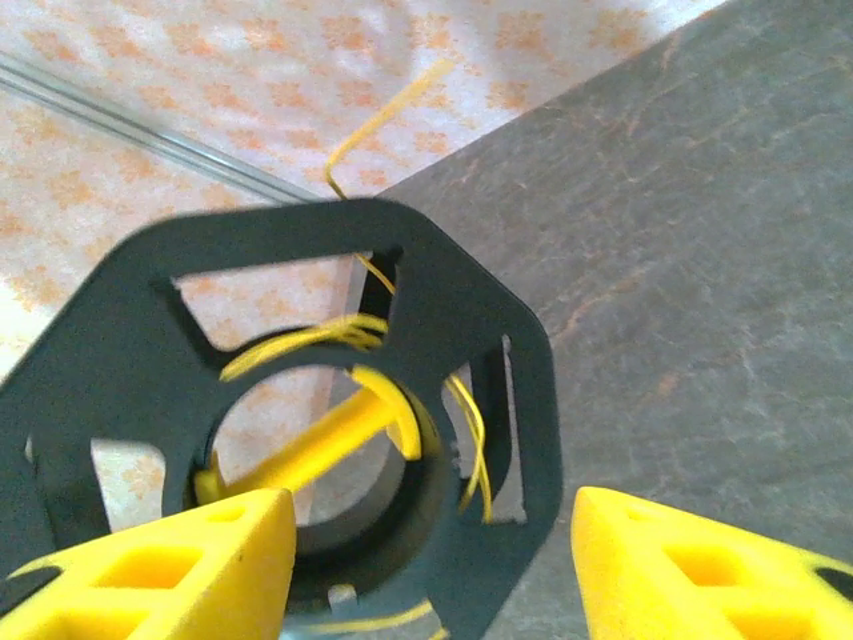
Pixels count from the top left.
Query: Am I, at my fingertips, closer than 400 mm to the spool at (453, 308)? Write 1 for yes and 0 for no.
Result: 1
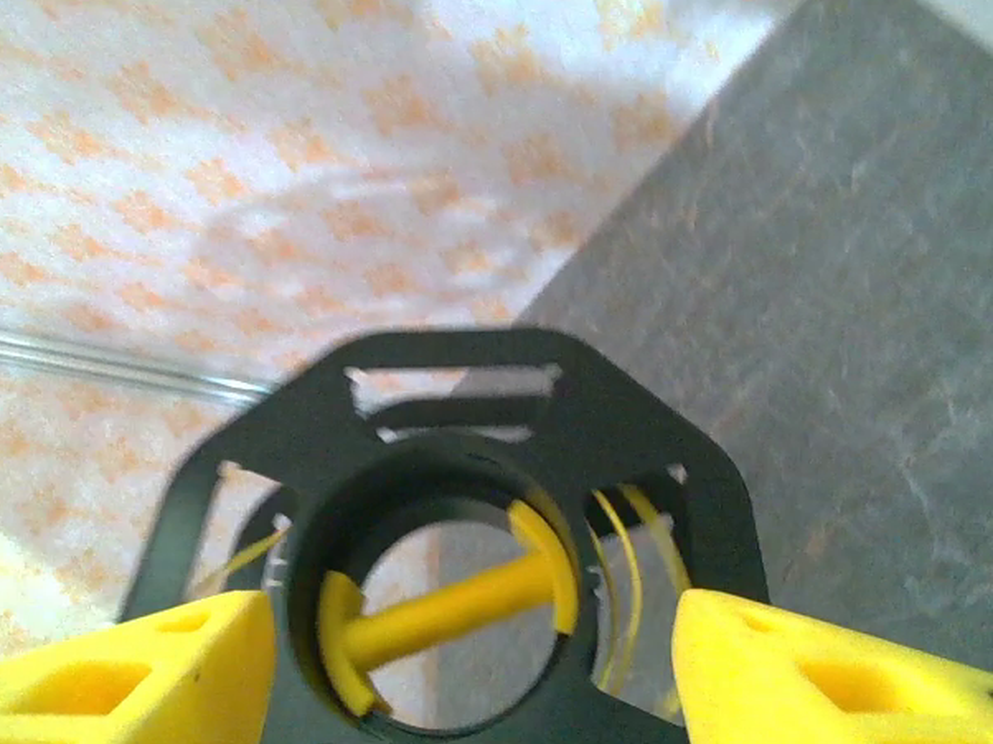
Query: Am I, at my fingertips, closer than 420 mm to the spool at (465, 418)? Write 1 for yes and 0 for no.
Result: 1
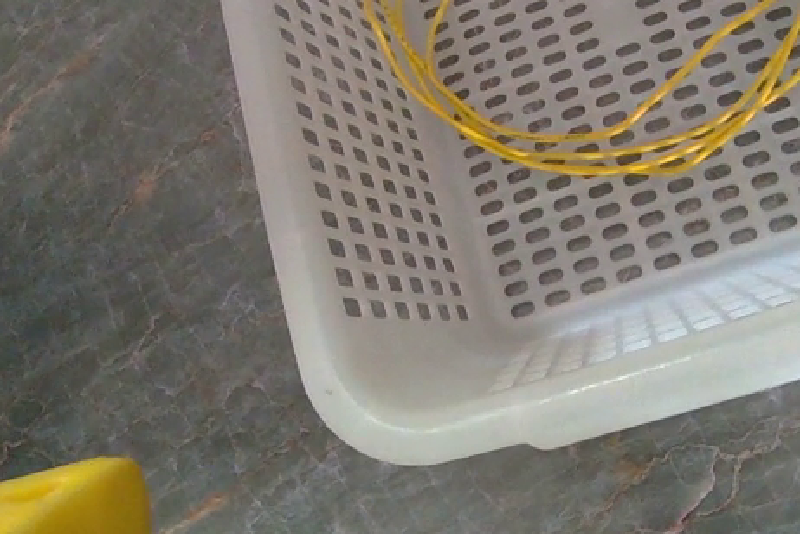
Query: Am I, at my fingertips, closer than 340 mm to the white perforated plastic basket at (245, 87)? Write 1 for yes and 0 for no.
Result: 1
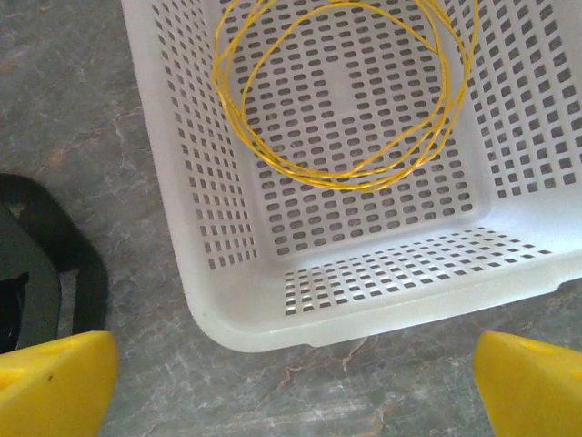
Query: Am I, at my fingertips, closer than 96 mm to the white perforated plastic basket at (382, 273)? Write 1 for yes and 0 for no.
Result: 0
